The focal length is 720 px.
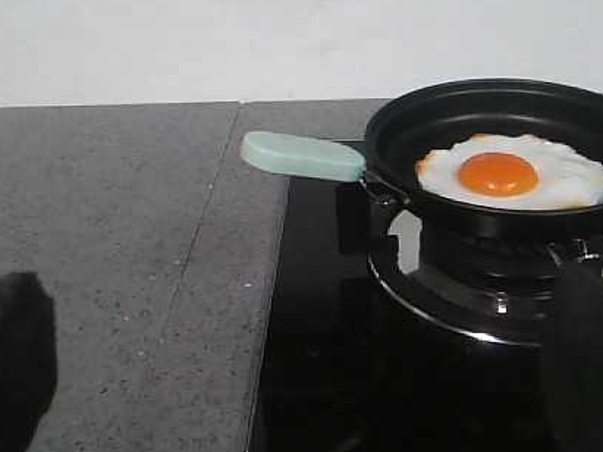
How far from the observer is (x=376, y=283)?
44.0 cm

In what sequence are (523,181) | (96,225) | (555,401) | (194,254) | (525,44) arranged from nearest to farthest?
1. (555,401)
2. (523,181)
3. (194,254)
4. (96,225)
5. (525,44)

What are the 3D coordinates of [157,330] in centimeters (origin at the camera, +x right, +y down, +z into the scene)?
(-8.2, 5.9, 41.9)

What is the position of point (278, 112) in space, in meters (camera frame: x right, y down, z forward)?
(-0.022, -0.108, 0.676)

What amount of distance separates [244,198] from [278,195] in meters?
0.03

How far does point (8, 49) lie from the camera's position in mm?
681

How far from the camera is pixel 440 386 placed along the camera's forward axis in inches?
14.39

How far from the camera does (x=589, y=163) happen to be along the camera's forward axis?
40.8 cm

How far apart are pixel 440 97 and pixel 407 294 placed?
140mm

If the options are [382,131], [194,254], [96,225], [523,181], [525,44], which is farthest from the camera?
[525,44]

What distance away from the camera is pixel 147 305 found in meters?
0.44

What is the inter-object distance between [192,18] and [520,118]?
0.33 meters

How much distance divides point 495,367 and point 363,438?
81 mm

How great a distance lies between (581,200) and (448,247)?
81mm

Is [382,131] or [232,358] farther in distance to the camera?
[382,131]

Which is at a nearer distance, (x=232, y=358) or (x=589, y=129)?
(x=232, y=358)

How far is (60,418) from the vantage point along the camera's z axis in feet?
1.21

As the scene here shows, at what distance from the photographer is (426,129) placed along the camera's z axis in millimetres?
465

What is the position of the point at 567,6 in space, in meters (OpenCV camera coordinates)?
(0.240, -0.198, 0.633)

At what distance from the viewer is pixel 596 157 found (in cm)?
43.4

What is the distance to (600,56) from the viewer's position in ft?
2.16

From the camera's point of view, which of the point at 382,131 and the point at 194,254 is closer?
the point at 382,131

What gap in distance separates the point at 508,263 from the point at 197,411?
0.601ft
